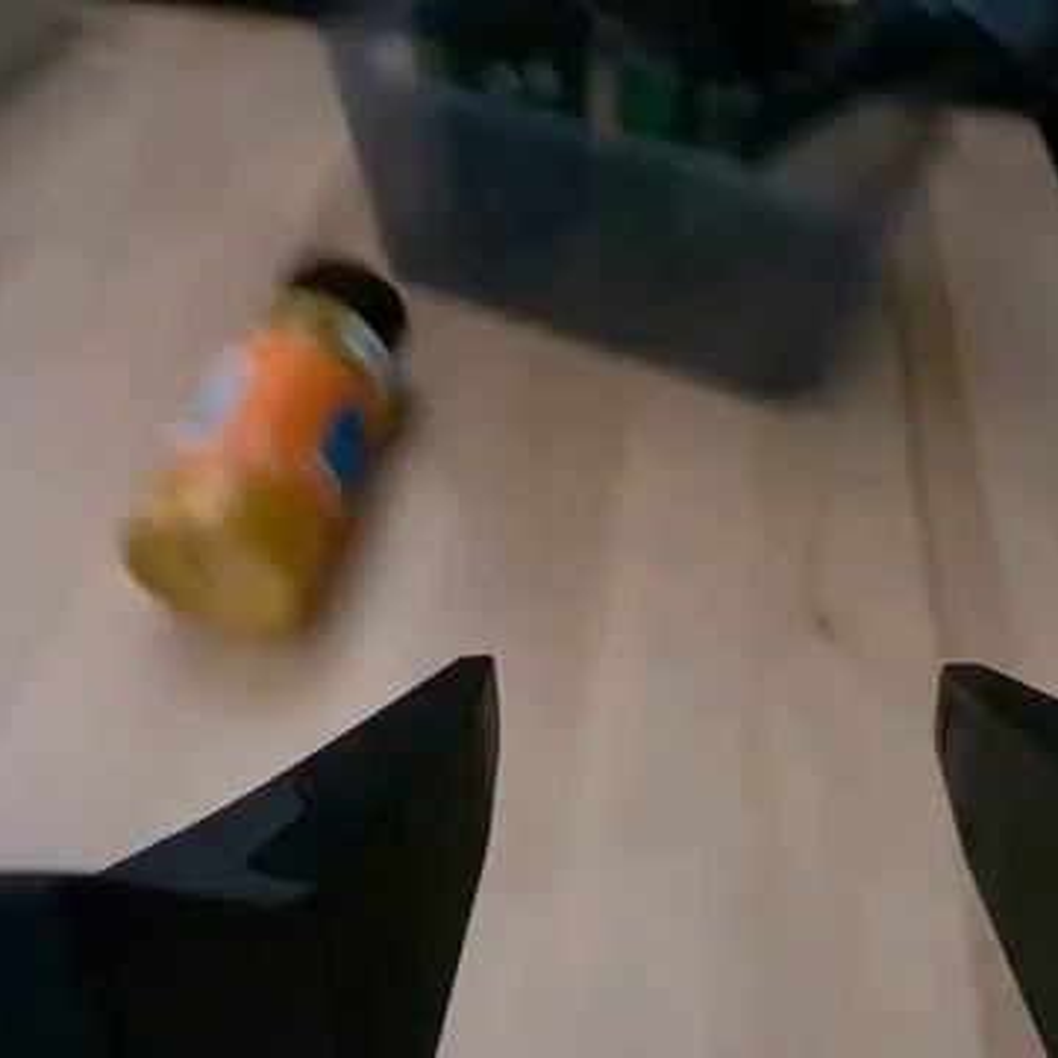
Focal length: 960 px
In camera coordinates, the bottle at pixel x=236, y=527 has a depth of 0.229 meters.
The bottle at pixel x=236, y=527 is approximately 0.048 meters in width.
